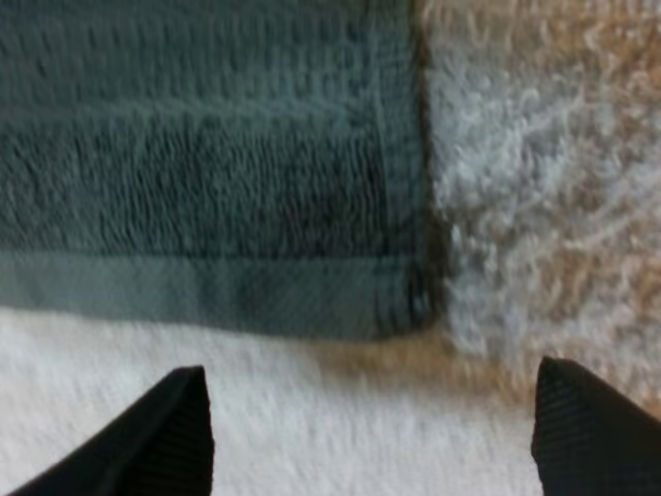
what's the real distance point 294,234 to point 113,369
3.1 in

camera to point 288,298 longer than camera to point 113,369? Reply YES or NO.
NO

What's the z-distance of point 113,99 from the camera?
6.3 in

